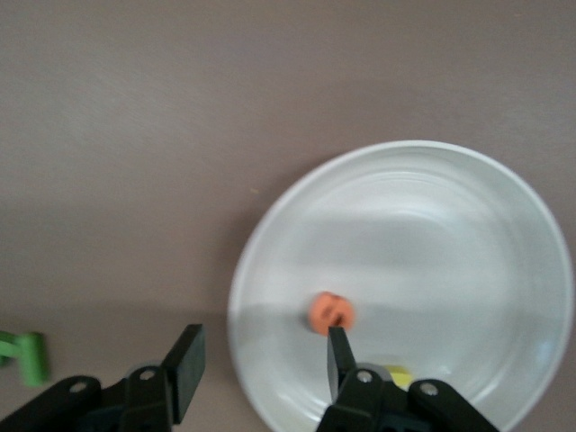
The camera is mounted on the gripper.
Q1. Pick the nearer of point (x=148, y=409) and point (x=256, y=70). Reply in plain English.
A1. Looking at point (x=148, y=409) and point (x=256, y=70), the camera sits closer to point (x=148, y=409).

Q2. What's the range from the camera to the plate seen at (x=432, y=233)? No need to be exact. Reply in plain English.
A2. Seen from the camera, the plate seen at (x=432, y=233) lies at a depth of 211 mm.

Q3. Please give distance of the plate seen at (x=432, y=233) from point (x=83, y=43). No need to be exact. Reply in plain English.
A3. The segment joining the plate seen at (x=432, y=233) and point (x=83, y=43) has a length of 228 mm.

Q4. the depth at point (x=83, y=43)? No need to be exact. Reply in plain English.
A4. The camera depth at point (x=83, y=43) is 191 mm.

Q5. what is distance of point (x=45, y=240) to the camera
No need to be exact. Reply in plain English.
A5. The camera's distance to point (x=45, y=240) comes out to 202 mm.

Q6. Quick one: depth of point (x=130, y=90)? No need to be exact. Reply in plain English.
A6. The distance from the camera to point (x=130, y=90) is 195 mm.

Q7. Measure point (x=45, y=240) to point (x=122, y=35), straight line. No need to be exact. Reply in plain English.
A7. Going straight from point (x=45, y=240) to point (x=122, y=35) covers 126 mm.

